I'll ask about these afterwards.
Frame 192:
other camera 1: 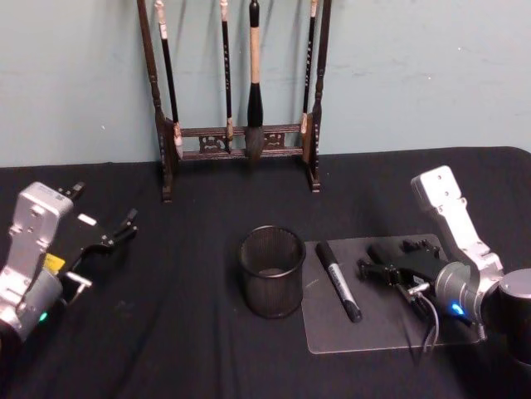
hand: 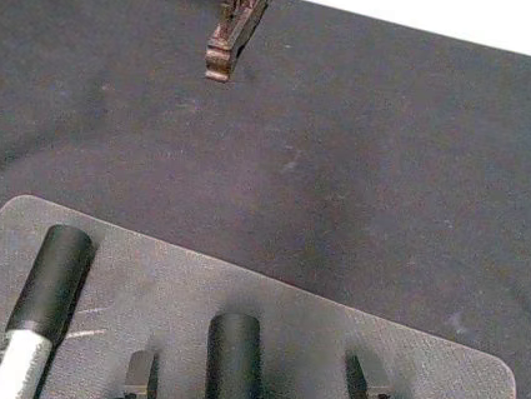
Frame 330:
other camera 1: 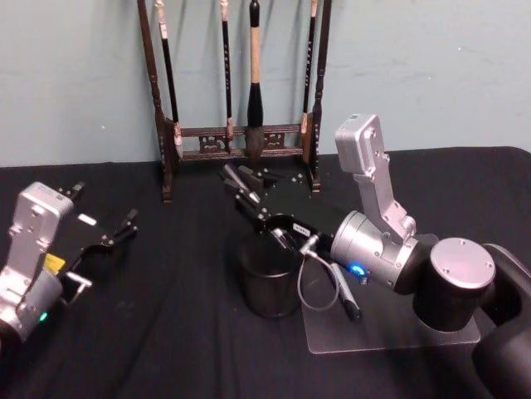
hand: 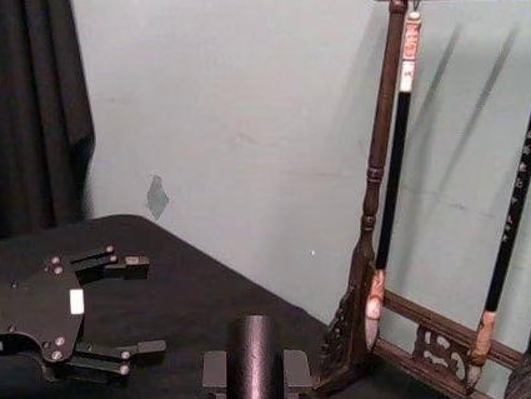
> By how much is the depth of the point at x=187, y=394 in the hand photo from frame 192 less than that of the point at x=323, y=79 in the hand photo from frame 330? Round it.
32 centimeters
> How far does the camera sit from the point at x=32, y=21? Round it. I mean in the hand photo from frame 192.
31 centimeters
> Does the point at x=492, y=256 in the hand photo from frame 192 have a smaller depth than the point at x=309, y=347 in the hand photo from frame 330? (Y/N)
Y
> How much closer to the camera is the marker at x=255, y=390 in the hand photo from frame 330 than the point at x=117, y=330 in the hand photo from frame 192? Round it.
5 centimeters
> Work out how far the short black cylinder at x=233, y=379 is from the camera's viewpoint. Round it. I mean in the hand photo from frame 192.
16 centimeters
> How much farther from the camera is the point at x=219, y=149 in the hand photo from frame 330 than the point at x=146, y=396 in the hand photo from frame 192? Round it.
50 centimeters
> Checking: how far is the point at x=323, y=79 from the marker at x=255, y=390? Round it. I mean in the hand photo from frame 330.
40 centimeters
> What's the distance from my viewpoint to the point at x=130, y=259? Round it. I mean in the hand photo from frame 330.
37 centimeters
